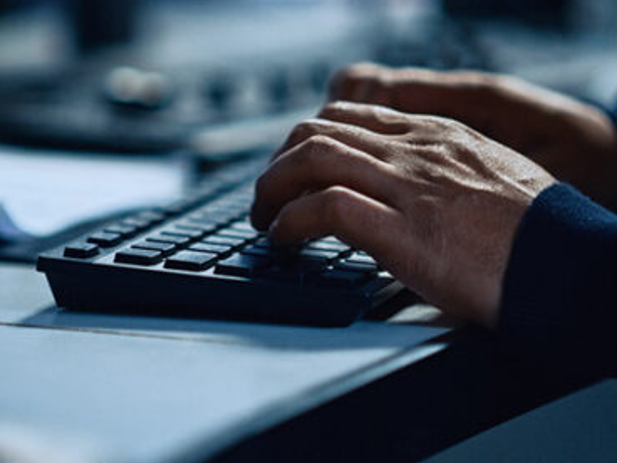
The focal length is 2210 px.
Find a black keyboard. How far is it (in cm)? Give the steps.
Position in the image: (212, 264)
Edge pixels: (41, 257), (398, 286)
Apparent size = sqrt((398 - 41)^2 + (286 - 257)^2) = 358 px
True size ≈ 14.9 cm
Depth = focal length * true size / apparent size = 2210 * 14.9 / 358 = 92.0 cm
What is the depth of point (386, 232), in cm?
90.4
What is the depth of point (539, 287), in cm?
88.1
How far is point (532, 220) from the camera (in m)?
0.896
